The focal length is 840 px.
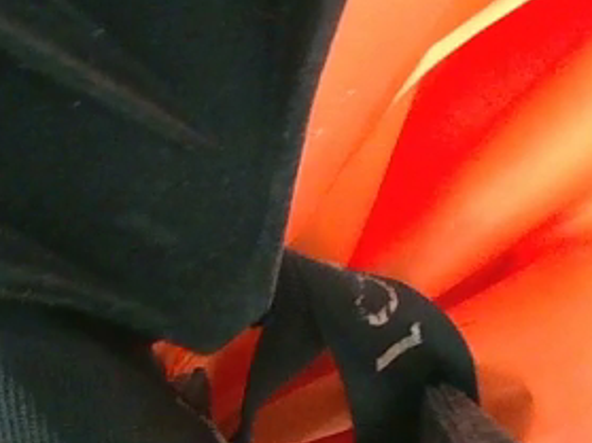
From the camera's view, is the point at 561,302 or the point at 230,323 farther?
the point at 561,302

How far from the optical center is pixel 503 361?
151mm

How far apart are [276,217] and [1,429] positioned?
0.129 feet

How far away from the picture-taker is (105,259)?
0.288ft

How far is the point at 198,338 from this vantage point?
106 mm

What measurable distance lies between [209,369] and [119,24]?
3.47 inches

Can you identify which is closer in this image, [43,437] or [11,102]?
[11,102]

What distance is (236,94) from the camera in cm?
8.0

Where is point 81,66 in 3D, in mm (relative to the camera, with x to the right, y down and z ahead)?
(-17, -12, 66)

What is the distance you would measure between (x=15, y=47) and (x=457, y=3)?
0.129m

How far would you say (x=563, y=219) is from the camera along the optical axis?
162mm

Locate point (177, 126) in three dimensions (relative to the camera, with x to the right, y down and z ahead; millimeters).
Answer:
(-11, -9, 78)

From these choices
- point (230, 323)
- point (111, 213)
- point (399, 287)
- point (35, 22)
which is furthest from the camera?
point (399, 287)

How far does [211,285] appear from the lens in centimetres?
10.0

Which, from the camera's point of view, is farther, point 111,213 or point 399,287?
point 399,287

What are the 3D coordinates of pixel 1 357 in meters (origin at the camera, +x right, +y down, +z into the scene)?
(-0.033, 0.015, 0.094)

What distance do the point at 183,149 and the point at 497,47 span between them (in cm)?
10.8

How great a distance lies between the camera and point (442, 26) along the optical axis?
0.569 ft

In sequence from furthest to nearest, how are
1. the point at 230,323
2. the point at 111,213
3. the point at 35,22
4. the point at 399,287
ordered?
the point at 399,287 > the point at 230,323 > the point at 111,213 > the point at 35,22

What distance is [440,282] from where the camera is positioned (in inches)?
6.50

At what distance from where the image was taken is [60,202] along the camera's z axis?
0.079 metres

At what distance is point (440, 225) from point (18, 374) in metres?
0.093
